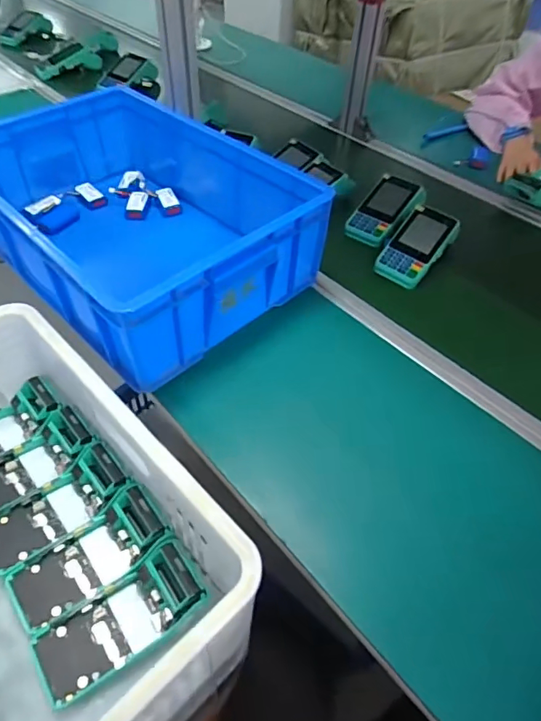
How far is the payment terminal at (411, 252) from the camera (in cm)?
75.8
